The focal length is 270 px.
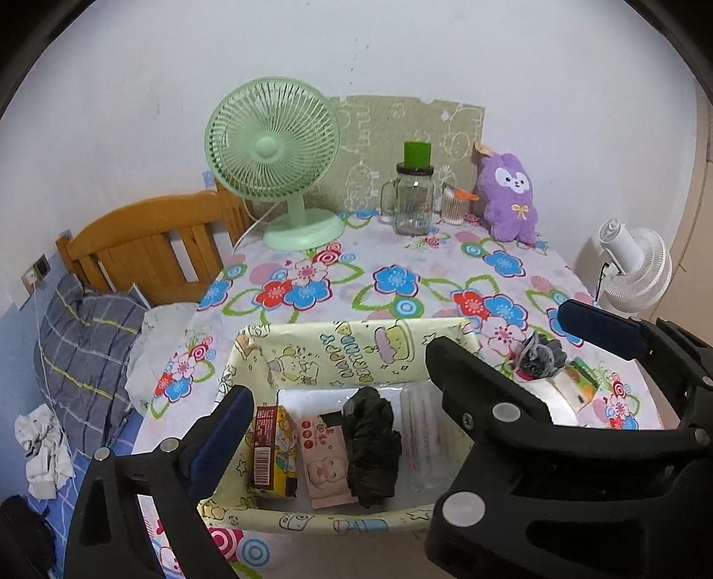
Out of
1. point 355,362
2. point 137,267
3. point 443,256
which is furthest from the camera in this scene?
point 137,267

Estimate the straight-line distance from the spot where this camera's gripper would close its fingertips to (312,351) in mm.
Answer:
107

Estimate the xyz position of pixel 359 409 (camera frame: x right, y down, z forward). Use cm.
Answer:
(0.0, 7.8, 20.9)

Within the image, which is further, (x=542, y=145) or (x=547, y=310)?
(x=542, y=145)

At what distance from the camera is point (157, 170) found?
513 mm

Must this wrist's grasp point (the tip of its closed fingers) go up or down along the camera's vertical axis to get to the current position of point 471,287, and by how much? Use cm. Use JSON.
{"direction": "up", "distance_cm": 7.1}

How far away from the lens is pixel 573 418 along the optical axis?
209 mm

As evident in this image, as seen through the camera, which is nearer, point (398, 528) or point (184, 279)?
point (398, 528)

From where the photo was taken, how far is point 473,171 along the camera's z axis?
0.561m

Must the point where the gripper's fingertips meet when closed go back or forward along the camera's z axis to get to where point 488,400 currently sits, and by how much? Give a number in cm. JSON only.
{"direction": "back", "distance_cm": 6.6}

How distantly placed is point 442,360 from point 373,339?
13.7 cm

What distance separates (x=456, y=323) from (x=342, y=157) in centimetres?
50.6

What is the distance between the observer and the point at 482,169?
51.7cm

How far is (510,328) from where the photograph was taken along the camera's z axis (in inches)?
13.28

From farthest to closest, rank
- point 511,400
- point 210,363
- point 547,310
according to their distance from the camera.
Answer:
point 547,310 > point 210,363 > point 511,400

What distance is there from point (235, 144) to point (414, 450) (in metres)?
0.449

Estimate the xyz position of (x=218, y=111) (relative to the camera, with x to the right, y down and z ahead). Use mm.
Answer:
(-211, -300, 288)

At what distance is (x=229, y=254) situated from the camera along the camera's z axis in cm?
70.3

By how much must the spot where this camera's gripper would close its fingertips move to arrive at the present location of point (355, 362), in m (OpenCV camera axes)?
(-0.003, 0.011, 0.110)

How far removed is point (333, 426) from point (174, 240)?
0.744 m

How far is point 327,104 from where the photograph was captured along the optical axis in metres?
0.318

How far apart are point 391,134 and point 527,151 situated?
351mm

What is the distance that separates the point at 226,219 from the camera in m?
0.597

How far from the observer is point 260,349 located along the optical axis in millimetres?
231

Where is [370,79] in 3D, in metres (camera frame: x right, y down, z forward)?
(0.025, -0.489, 0.425)

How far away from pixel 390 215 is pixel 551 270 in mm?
378

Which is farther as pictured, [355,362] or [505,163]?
[505,163]
